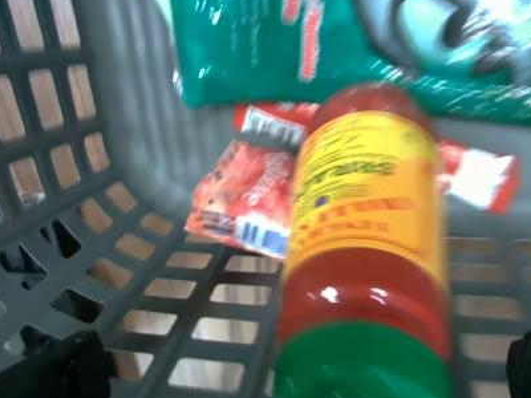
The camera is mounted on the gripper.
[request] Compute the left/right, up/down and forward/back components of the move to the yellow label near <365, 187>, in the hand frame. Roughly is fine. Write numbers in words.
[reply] right two centimetres, up one centimetre, forward six centimetres
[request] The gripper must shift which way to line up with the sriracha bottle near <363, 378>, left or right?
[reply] right
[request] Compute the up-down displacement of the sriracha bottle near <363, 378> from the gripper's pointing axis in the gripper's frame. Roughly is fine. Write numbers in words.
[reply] down one centimetre
